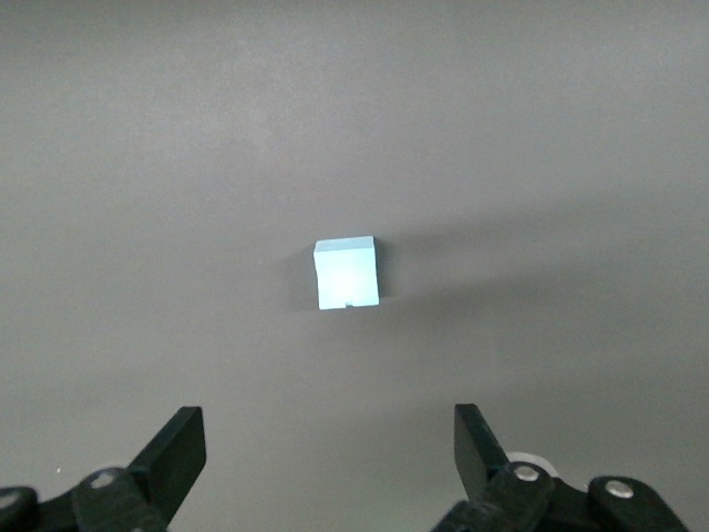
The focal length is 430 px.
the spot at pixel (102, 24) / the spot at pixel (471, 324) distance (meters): 0.496
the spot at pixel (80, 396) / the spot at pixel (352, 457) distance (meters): 0.345
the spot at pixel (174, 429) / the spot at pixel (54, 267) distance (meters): 0.452
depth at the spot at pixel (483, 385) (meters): 0.523
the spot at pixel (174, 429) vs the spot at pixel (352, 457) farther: spot at pixel (352, 457)
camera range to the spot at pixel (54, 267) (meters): 0.478
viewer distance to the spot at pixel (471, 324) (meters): 0.502
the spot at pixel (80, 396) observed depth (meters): 0.521
